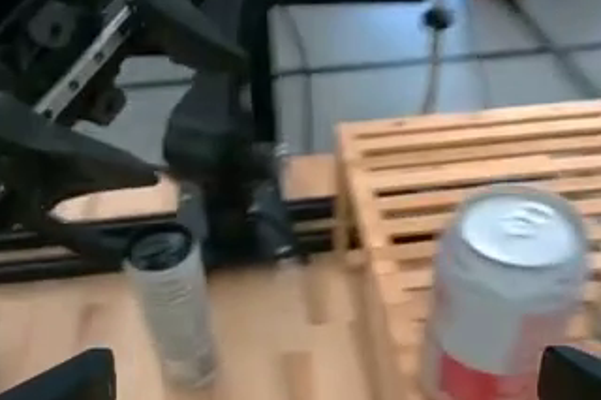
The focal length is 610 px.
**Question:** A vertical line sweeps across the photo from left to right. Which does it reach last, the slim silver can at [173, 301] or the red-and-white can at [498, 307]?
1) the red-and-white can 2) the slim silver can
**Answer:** 1)

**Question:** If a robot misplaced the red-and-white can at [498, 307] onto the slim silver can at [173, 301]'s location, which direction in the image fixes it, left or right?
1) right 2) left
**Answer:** 1)

